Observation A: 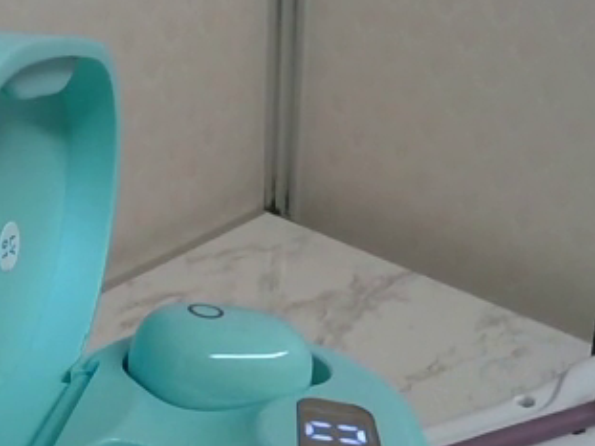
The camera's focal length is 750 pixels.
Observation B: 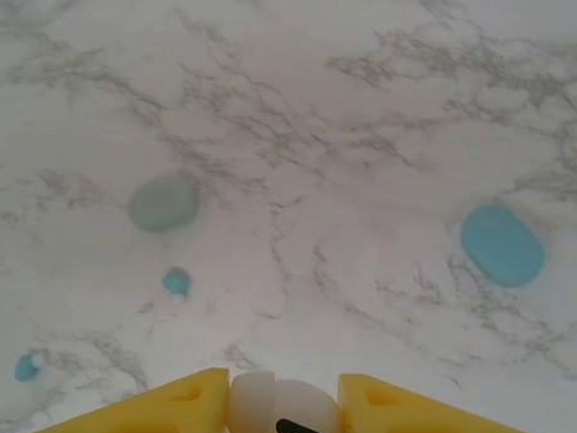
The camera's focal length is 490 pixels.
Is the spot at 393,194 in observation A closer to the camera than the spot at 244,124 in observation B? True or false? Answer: false
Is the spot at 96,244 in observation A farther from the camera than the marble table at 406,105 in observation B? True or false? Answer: false
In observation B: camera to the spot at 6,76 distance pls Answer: approximately 56.2 cm
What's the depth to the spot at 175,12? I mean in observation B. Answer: approximately 53.1 cm
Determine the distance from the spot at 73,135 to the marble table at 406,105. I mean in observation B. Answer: approximately 33.4 cm
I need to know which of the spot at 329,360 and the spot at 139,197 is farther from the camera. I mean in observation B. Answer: the spot at 139,197
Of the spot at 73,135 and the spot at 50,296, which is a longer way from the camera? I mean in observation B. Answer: the spot at 73,135
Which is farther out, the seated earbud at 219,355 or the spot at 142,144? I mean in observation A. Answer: the spot at 142,144
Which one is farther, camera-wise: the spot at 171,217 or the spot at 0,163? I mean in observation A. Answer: the spot at 171,217
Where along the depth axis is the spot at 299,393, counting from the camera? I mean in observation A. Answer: approximately 8.0 cm
